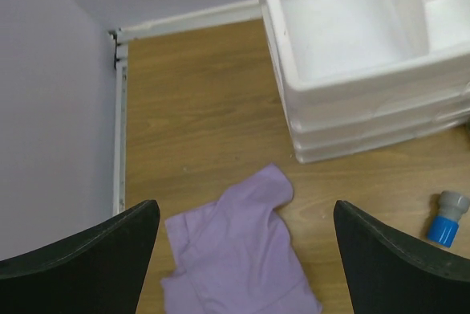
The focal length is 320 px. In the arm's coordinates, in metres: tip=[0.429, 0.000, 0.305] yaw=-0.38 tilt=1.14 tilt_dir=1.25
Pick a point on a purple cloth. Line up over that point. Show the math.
Purple cloth: pixel (239, 296)
Spot straight below the gripper: (282, 235)
Gap right in the picture ≈ -0.054 m
Gap up in the picture ≈ -0.072 m
Picture right, in the arm's axes = (cos(yaw), sin(yaw)) = (cos(-0.38), sin(-0.38)) = (0.929, -0.371)
Picture up, in the arm's axes = (-sin(yaw), cos(yaw)) = (0.371, 0.929)
Move = gap right * picture right + gap up * picture up = -0.054 * (0.929, -0.371) + (-0.072) * (0.371, 0.929) = (-0.077, -0.047) m
Goal = tip + move = (0.429, 0.000) + (-0.077, -0.047) = (0.352, -0.047) m
Distance to move = sqrt((-0.077)^2 + (-0.047)^2) = 0.090 m
Lined up before moving (within 0.02 m)? 0.090 >= 0.02, so no
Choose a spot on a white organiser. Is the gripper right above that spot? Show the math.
White organiser: pixel (386, 58)
Spot straight below the gripper: (282, 235)
Gap right in the picture ≈ 0.093 m
Gap up in the picture ≈ 0.118 m
Picture right, in the arm's axes = (cos(yaw), sin(yaw)) = (cos(-0.38), sin(-0.38)) = (0.929, -0.371)
Picture up, in the arm's axes = (-sin(yaw), cos(yaw)) = (0.371, 0.929)
Move = gap right * picture right + gap up * picture up = 0.093 * (0.929, -0.371) + 0.118 * (0.371, 0.929) = (0.130, 0.075) m
Goal = tip + move = (0.429, 0.000) + (0.130, 0.075) = (0.559, 0.075) m
Distance to move = sqrt(0.130^2 + 0.075^2) = 0.150 m
Lined up (within 0.02 m)? 0.150 >= 0.02, so no
